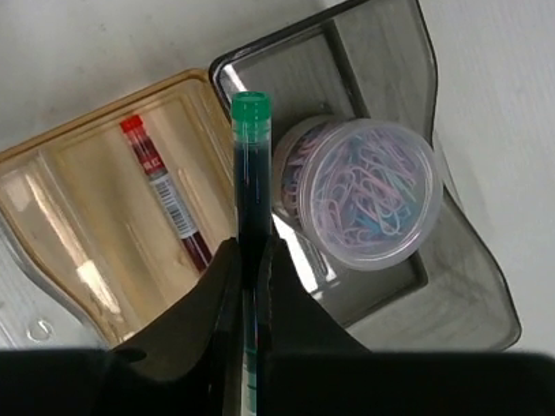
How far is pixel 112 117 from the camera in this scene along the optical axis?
9.02 inches

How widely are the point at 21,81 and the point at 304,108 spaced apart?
0.123 meters

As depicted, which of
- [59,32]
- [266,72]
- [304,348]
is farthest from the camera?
[266,72]

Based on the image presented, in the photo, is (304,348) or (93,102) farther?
(93,102)

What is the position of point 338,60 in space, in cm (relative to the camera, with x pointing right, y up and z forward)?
(2.9, 6.9, 24.9)

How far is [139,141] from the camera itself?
232mm

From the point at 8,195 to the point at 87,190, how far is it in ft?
0.109

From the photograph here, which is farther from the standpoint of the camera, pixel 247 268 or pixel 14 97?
pixel 14 97

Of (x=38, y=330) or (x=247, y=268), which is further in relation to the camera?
(x=38, y=330)

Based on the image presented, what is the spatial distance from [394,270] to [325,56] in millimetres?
117

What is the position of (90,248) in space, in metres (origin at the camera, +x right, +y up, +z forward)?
(-0.084, -0.018, 0.244)

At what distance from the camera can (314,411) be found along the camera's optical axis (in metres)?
0.032

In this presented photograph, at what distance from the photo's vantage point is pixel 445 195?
0.758ft

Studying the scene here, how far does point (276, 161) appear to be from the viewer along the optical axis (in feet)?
0.768

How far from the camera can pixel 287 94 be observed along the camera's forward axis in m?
0.247

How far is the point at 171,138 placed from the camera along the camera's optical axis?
23.8 centimetres

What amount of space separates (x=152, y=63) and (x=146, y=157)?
4.1 cm

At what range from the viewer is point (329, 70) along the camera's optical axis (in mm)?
249

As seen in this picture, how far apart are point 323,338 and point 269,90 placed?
179mm

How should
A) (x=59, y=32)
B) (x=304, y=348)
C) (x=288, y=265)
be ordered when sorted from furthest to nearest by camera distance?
(x=59, y=32)
(x=288, y=265)
(x=304, y=348)

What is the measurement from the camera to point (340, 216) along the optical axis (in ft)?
0.700

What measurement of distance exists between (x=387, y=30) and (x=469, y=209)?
12.9 cm

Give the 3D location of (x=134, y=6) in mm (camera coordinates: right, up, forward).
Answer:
(-61, 85, 223)
